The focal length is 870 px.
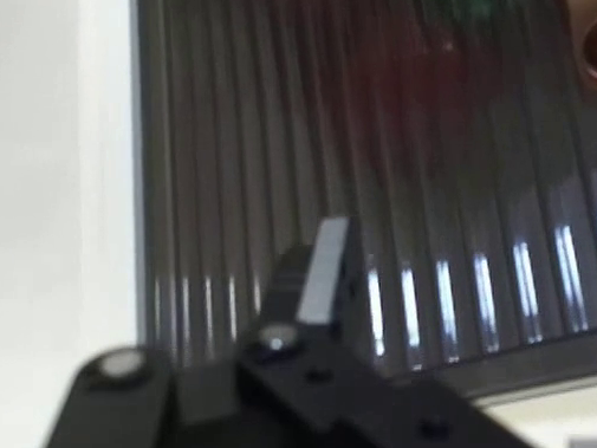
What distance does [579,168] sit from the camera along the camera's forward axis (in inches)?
8.05

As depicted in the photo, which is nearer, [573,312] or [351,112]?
[573,312]

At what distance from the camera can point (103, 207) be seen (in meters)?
0.328

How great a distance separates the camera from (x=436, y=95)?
0.783 ft

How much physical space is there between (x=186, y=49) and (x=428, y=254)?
13.3cm

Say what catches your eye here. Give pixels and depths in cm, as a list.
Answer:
- ribs (241, 80): 29.4 cm

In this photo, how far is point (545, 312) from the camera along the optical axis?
20.5 centimetres

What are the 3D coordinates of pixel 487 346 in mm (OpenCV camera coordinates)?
(47, 31, 215)

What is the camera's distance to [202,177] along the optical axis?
29.8cm

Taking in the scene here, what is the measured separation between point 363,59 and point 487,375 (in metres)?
0.102

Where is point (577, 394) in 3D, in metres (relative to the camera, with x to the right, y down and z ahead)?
(0.064, 0.039, 0.197)

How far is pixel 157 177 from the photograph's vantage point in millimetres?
314

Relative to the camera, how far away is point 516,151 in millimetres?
219

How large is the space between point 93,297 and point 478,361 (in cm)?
15.8

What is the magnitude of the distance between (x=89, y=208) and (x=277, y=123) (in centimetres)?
9.2

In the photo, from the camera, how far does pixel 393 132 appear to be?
9.74 inches

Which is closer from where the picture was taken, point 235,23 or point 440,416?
point 440,416

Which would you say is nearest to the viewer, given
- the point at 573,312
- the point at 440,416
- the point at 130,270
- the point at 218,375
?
the point at 440,416
